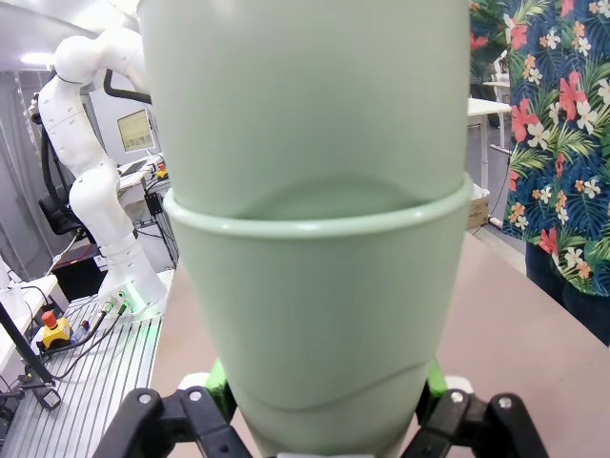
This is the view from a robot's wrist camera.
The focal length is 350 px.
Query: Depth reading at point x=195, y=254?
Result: Its depth is about 2.7 inches.
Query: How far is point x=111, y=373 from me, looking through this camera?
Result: It's 26.0 inches away.
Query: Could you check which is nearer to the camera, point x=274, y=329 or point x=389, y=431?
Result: Point x=274, y=329.
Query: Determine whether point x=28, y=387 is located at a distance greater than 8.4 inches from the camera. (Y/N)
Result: Y
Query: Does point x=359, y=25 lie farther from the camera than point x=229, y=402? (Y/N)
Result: N
